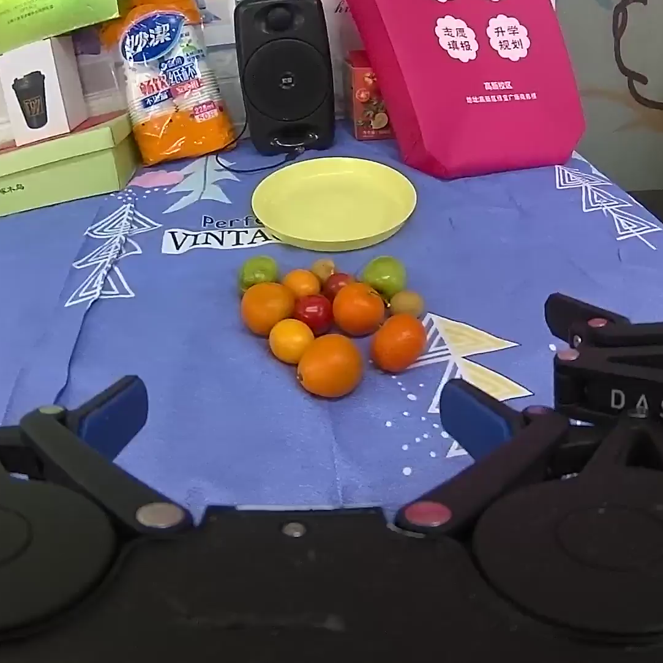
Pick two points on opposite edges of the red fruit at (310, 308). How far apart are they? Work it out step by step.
Real span ≈ 3.3 cm
Endpoints: (298, 298), (331, 325)
Apparent span = √((331 − 298)² + (325 − 298)²) = 43 px
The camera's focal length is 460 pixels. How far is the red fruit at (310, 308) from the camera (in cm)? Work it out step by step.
Depth = focal length × real span ÷ apparent span = 460 × 3.3 ÷ 43 = 35.3 cm
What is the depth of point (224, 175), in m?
0.611
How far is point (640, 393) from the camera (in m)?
0.091
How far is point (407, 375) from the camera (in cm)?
31.0
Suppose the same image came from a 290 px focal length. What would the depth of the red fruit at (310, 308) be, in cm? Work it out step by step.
Depth = focal length × real span ÷ apparent span = 290 × 3.3 ÷ 43 = 22.3 cm
